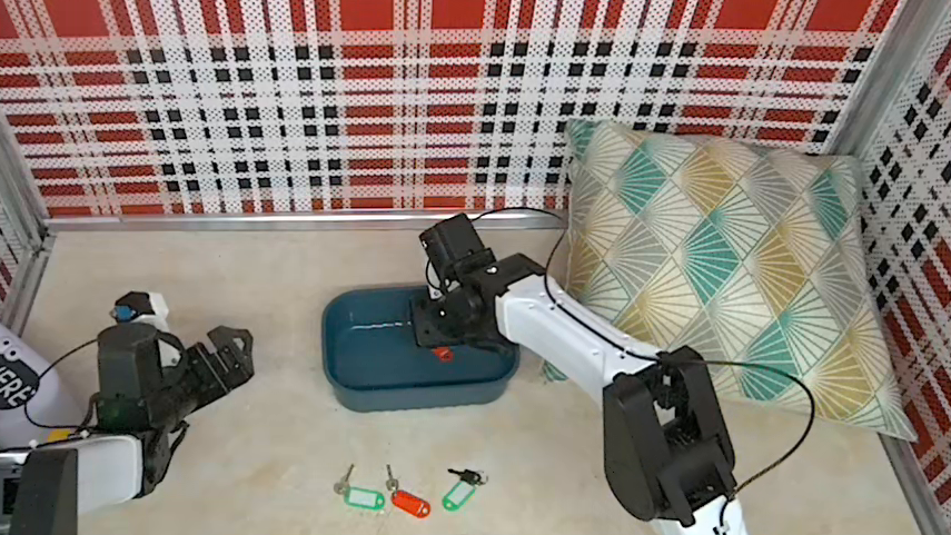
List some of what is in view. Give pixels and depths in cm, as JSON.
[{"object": "black key with green tag", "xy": [459, 493], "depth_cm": 95.7}, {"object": "key with flat green tag", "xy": [367, 499], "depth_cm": 95.2}]
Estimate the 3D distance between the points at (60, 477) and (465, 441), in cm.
58.3
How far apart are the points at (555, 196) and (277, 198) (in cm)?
43.7
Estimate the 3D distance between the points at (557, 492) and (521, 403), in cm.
12.9
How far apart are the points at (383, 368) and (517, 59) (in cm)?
44.9
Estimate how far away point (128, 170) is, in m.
1.233
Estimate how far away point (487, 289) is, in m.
0.819
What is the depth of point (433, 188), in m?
1.279
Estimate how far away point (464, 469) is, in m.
0.974
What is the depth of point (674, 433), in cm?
69.0
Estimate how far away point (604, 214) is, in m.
1.049
